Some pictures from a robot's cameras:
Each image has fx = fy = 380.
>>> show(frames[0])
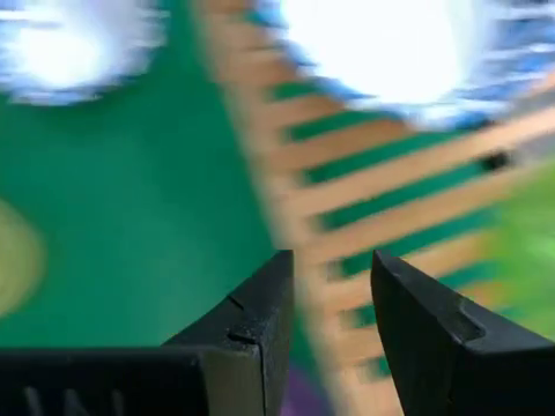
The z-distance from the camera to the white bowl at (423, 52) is 21.9 cm.
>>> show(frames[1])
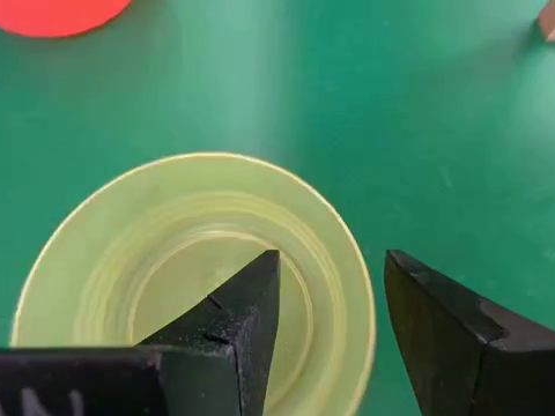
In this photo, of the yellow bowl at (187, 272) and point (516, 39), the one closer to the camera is the yellow bowl at (187, 272).
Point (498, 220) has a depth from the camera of 18.5 cm.
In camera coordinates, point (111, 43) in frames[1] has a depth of 24.6 cm.
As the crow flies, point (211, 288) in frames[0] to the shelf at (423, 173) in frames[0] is 23.1 cm.
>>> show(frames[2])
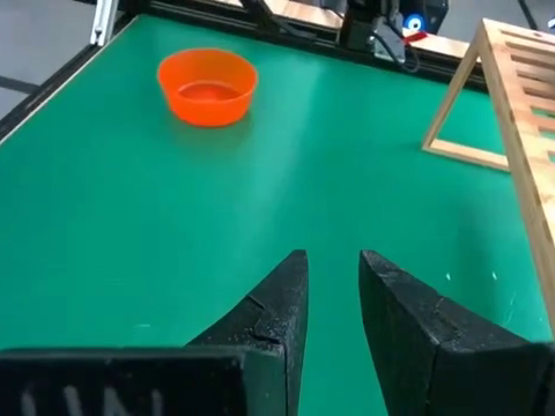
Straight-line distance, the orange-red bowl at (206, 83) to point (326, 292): 35.5 cm.
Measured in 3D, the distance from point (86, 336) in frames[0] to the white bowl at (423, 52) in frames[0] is 36.3 cm.
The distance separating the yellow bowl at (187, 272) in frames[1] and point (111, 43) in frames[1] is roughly 17.0 cm.
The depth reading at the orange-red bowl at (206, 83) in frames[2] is 54.4 cm.
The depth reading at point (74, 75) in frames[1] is 23.7 cm.
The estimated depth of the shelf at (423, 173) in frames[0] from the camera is 22.7 cm.
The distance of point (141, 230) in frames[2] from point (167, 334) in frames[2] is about 11.3 cm.
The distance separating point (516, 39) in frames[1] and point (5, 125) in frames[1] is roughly 31.3 cm.
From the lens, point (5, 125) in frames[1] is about 22.5 cm away.
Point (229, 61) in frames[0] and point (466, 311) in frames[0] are 21.1 cm apart.
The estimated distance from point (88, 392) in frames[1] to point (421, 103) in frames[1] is 21.9 cm.
